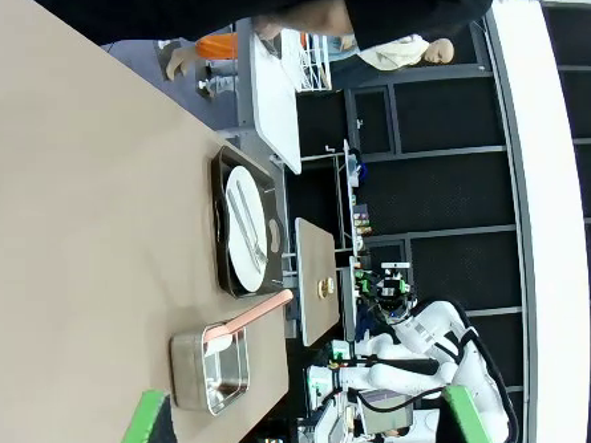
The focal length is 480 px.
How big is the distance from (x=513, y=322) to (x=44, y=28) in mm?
5033

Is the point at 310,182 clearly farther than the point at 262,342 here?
Yes

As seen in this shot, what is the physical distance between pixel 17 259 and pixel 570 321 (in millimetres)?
5025

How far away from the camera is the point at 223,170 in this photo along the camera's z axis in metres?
0.897

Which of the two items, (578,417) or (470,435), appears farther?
(578,417)

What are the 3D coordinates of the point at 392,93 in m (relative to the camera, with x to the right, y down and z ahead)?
(1.007, -1.356, 4.889)

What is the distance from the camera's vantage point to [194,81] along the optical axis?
113.52 inches

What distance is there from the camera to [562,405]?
418.1 centimetres

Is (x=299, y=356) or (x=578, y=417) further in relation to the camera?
(x=578, y=417)

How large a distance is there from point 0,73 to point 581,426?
17.860 feet

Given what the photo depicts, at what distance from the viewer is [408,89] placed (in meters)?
4.847

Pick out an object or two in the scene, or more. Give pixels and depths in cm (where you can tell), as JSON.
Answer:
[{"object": "table", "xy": [9, 206], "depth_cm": 37.0}, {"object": "tray", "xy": [245, 222]}]

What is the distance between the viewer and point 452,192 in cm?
476.2

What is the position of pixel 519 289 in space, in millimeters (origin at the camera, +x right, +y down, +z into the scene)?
(2336, 676, 4615)

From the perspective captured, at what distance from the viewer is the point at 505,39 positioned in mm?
4569

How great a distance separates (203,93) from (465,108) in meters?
2.967

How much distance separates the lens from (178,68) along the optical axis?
102.07 inches

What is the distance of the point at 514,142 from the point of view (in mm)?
4563
